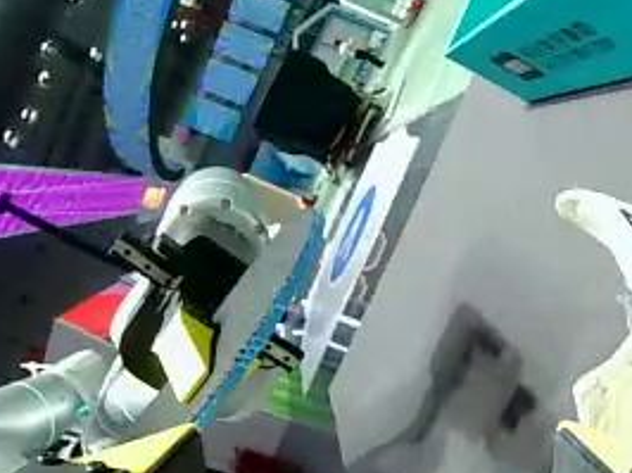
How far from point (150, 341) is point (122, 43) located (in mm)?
7710

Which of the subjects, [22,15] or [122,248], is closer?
[122,248]

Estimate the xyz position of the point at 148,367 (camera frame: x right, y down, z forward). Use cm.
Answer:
(-11.0, 8.3, 30.8)

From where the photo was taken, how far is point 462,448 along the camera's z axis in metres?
0.45

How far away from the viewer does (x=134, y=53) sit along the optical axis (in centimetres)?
686.1

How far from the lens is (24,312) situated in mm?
6808

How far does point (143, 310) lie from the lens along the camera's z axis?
0.31m

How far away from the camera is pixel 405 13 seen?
275.44 inches

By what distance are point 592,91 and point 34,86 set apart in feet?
25.33

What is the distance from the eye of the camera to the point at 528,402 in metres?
0.39

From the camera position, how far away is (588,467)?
8.5cm

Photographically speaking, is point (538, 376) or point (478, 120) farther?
point (478, 120)

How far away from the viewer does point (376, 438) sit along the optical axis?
2.247ft

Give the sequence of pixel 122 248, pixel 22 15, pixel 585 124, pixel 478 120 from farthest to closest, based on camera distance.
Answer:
pixel 22 15, pixel 478 120, pixel 585 124, pixel 122 248

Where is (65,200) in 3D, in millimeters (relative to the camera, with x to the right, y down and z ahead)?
(-4157, -604, 7593)

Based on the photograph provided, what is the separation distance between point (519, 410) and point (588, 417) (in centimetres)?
23.6

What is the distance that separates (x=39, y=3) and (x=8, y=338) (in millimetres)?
4887

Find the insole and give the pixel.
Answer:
(229, 326)
